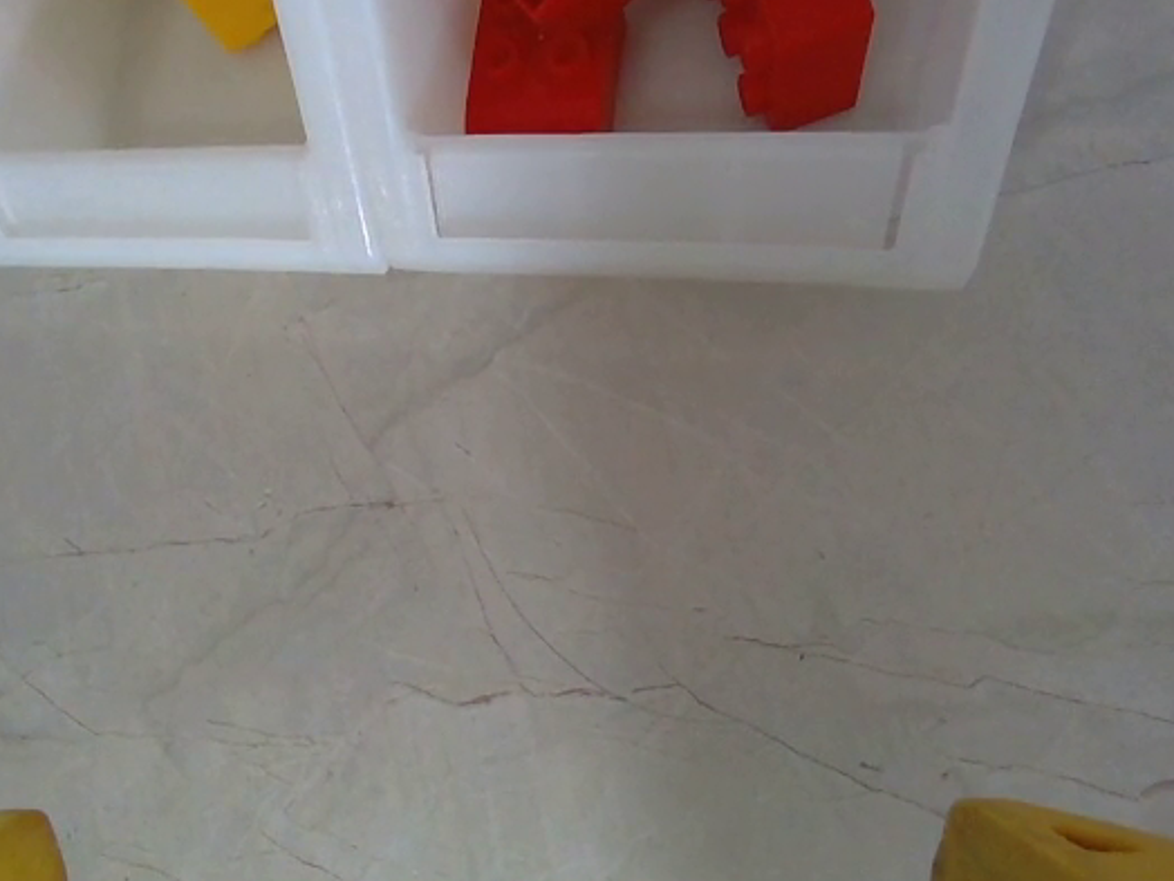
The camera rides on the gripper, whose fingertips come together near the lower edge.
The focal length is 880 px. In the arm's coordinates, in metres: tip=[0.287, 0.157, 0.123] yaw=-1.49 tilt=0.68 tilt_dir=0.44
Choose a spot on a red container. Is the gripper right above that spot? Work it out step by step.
Red container: pixel (673, 189)
Going straight down, the gripper lands at: (629, 758)
Gap right in the picture: about 0.018 m
Gap up in the picture: about 0.110 m
Picture right, in the arm's axes = (cos(yaw), sin(yaw)) = (cos(-1.49), sin(-1.49)) = (0.081, -0.997)
Picture up, in the arm's axes = (-sin(yaw), cos(yaw)) = (0.997, 0.081)
Move = gap right * picture right + gap up * picture up = 0.018 * (0.081, -0.997) + 0.110 * (0.997, 0.081) = (0.111, -0.009) m
Goal = tip + move = (0.287, 0.157) + (0.111, -0.009) = (0.398, 0.148) m
Distance to move = sqrt(0.111^2 + (-0.009)^2) = 0.111 m
Lined up (within 0.02 m)? 0.111 >= 0.02, so no
